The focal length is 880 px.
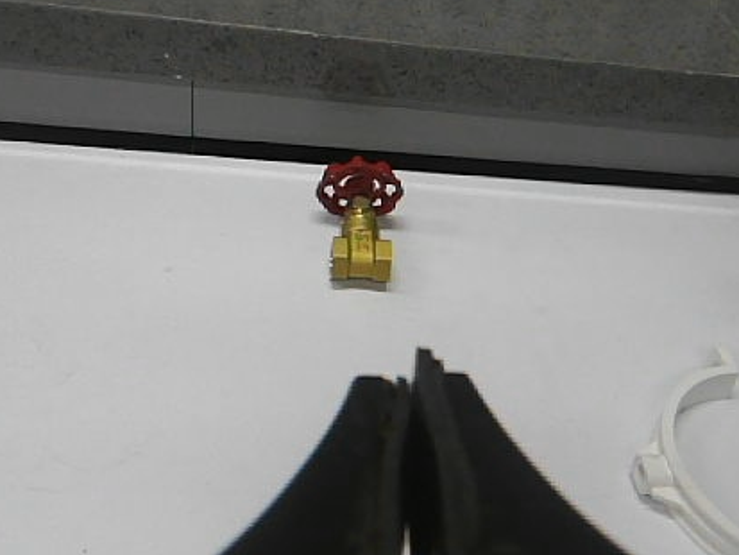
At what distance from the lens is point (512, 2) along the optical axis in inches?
23.07

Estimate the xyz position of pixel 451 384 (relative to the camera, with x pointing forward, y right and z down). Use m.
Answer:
(0.122, 0.011, 0.015)

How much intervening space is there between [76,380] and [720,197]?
0.436m

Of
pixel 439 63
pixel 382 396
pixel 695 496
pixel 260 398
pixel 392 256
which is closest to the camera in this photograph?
pixel 382 396

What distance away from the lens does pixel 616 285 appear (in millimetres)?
521

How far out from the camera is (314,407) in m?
0.428

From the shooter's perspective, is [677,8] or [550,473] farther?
[677,8]

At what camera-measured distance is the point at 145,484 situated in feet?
1.271

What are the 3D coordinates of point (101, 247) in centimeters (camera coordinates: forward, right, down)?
(50.2, -15.1, -1.7)

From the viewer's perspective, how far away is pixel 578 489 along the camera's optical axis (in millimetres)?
408

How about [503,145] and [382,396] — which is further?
[503,145]

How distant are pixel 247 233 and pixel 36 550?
0.722ft

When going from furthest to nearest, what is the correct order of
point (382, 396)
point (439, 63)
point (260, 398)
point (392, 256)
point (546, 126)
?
point (546, 126) > point (439, 63) > point (392, 256) > point (260, 398) > point (382, 396)

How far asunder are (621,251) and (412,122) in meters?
0.160

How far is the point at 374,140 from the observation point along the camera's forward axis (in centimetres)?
58.8

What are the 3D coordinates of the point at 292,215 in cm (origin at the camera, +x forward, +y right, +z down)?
(54.4, -4.8, -3.8)

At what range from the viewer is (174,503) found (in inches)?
15.03

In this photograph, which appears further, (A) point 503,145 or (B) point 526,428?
(A) point 503,145

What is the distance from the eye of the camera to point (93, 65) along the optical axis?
0.536 m

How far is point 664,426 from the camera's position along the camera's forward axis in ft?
1.373

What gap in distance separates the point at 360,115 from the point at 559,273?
16.6cm

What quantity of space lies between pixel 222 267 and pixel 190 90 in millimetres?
132

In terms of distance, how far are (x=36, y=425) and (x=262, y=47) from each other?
252 millimetres
